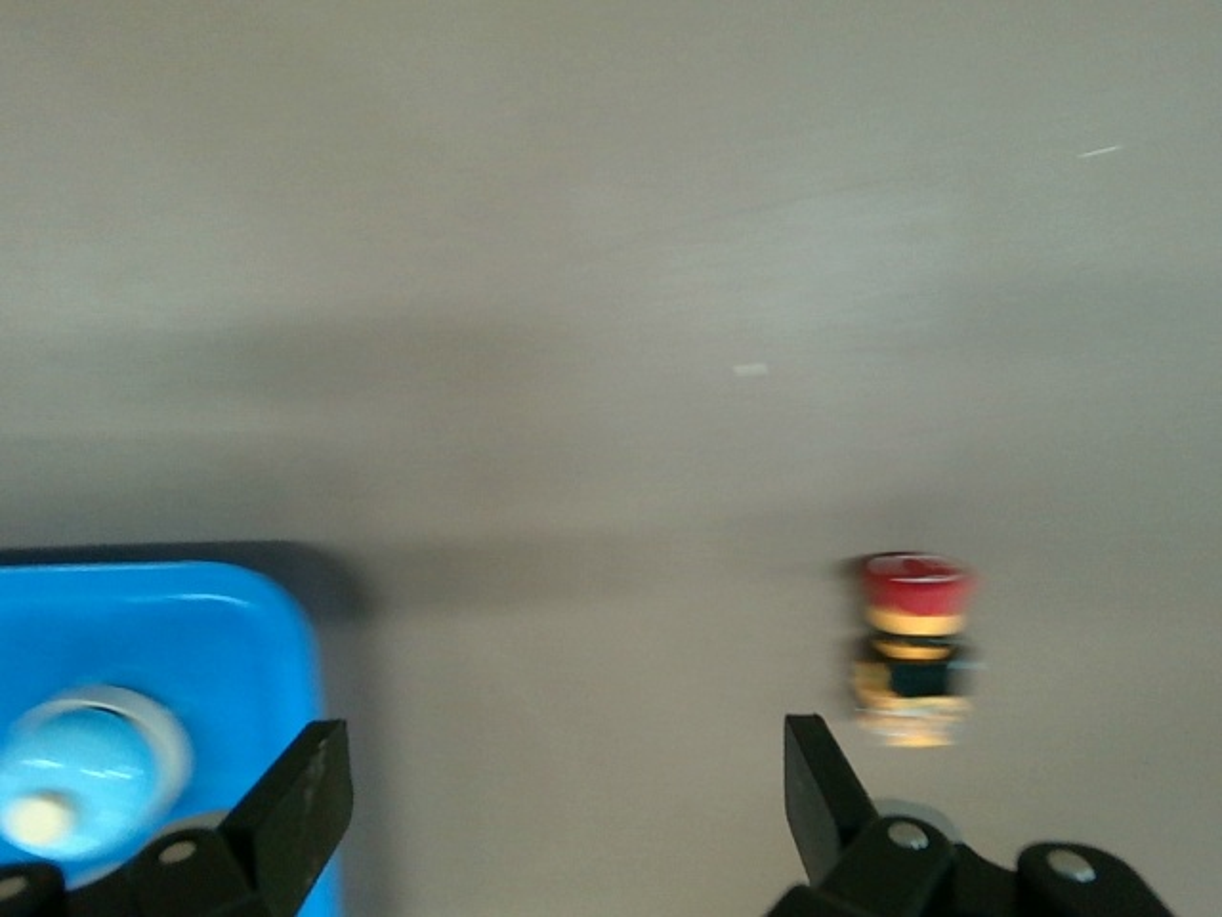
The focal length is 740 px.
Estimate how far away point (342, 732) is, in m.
0.145
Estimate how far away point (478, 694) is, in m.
0.323
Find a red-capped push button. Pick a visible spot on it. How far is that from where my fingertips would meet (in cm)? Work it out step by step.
Where the fingertips would meet: pixel (566, 730), depth ≈ 16.4 cm
Red-capped push button: pixel (913, 640), depth ≈ 30.4 cm
Ahead = object depth − fingertip depth = 30.4 − 16.4 = 14.0 cm
Right of the fingertips ≈ 13.4 cm
Down from the fingertips ≈ 1.4 cm
Straight-line distance = √(ahead² + right² + down²) = √(14.0² + 13.4² + 1.4²) = 19.4 cm
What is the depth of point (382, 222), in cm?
28.2
